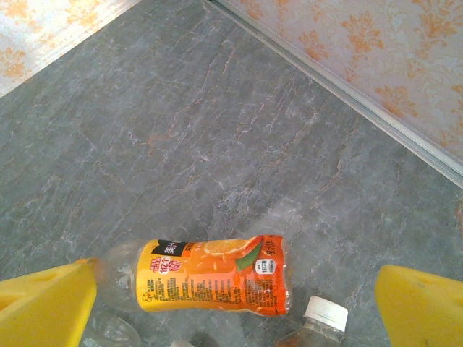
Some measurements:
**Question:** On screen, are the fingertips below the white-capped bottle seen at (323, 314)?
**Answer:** No.

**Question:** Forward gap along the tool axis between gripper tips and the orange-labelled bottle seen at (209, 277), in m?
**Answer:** 0.095 m from the fingertips.

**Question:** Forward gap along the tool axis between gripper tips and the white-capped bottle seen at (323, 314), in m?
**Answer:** 0.074 m from the fingertips.

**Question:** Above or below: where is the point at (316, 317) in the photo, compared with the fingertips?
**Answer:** In the photo, the point at (316, 317) is below the fingertips.

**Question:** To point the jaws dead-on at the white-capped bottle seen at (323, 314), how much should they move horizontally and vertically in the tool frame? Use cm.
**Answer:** Move the gripper 6.7 cm to the right and 11.7 cm down.

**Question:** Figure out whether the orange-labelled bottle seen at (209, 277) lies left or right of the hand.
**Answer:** For the orange-labelled bottle seen at (209, 277), it's left.

